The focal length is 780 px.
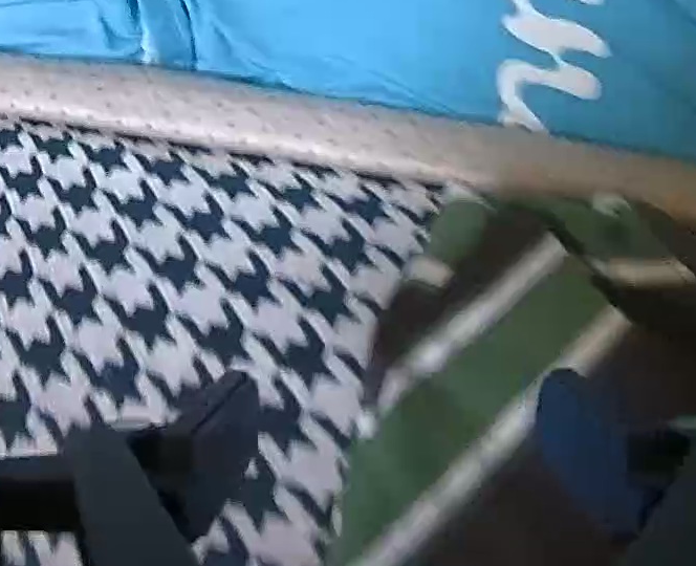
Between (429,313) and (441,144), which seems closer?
(429,313)

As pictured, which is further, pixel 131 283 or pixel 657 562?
pixel 131 283

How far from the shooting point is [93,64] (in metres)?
0.301

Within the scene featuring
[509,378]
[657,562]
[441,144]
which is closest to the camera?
[657,562]

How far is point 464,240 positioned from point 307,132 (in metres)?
0.089

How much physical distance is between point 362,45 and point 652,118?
115mm

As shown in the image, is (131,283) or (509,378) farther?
(131,283)

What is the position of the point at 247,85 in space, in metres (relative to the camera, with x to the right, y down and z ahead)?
(-0.039, -0.075, 0.293)

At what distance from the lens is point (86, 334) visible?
0.229 metres

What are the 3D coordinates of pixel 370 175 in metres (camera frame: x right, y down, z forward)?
(0.008, -0.039, 0.283)

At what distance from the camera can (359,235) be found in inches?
10.12

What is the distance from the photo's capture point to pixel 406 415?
0.200 m

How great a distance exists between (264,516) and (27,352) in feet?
0.294

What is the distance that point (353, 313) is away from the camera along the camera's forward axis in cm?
23.5

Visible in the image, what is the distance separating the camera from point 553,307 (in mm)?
216

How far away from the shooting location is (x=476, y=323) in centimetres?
21.3

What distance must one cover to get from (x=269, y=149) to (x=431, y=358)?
113mm

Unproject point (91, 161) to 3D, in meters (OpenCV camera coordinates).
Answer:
(-0.097, -0.044, 0.281)

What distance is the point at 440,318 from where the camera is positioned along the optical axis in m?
0.214

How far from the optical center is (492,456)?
7.66 inches

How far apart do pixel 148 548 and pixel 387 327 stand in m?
0.142

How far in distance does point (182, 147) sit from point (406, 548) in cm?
18.0

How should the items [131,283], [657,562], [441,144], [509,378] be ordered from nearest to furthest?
1. [657,562]
2. [509,378]
3. [131,283]
4. [441,144]
